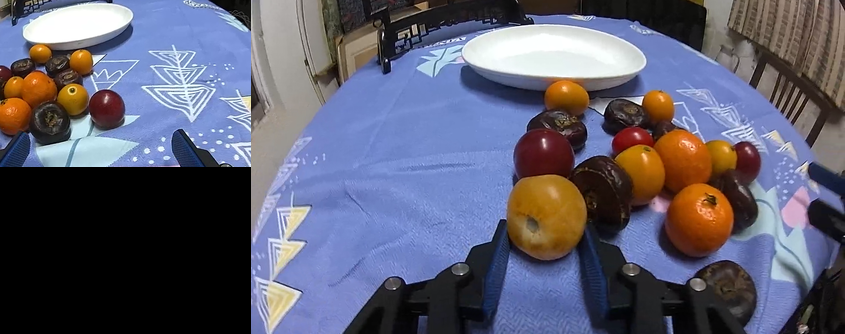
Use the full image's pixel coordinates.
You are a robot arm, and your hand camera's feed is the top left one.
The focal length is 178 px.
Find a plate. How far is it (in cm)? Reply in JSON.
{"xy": [71, 43], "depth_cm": 29.9}
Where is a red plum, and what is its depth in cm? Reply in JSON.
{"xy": [107, 109], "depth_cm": 17.3}
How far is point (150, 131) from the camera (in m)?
0.168
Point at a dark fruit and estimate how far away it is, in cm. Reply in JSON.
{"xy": [50, 122], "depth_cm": 16.8}
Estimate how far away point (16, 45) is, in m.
0.405
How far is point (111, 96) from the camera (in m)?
0.178
